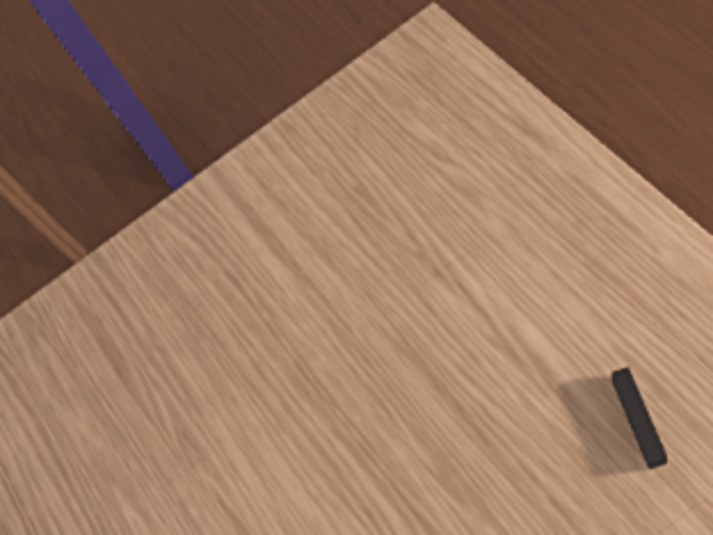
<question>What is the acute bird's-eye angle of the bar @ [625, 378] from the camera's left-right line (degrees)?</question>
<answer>76</answer>
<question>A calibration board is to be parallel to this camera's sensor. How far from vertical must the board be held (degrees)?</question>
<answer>58</answer>
